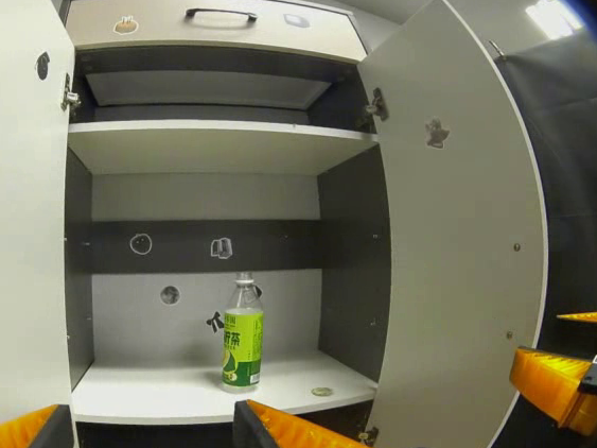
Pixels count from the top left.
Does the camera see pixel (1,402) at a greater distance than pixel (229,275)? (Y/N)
N
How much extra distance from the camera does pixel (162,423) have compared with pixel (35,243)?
approximately 9.7 centimeters
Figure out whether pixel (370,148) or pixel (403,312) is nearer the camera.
pixel (403,312)
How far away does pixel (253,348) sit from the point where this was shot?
approximately 49.2 centimeters
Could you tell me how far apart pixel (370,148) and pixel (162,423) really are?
approximately 58.4 centimeters
